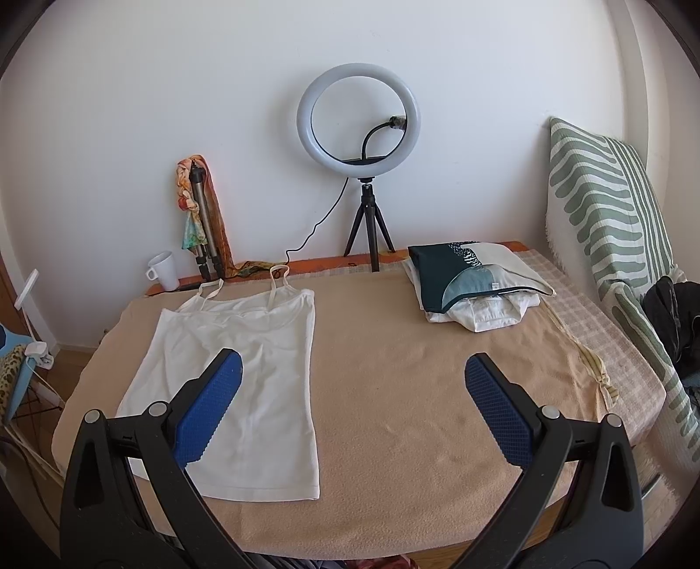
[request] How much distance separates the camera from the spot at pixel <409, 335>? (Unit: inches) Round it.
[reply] 17
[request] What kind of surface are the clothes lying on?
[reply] A table covered with a tan cloth
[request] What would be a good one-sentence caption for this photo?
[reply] Two open gripper jaws face a cloth-covered table with a white camisole, a folded pile of clothes and a ring light on a tripod.
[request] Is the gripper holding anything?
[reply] No, its jaws are open with nothing held between them.
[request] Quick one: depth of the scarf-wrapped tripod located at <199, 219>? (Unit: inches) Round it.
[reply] 23
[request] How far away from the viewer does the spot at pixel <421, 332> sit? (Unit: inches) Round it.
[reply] 17
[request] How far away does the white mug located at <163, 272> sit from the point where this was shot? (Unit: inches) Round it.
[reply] 24
